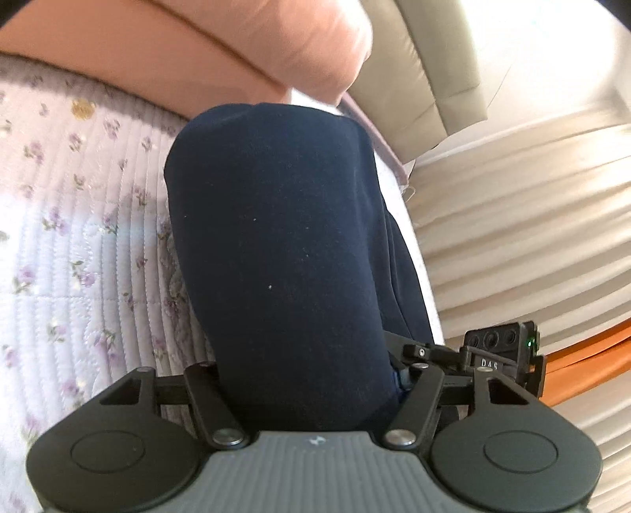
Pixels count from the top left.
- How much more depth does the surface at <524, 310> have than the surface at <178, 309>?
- 44 inches.
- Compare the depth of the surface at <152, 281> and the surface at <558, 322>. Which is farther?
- The surface at <558, 322>.
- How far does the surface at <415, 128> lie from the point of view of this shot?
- 45 inches.
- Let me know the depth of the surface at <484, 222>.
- 58 inches.
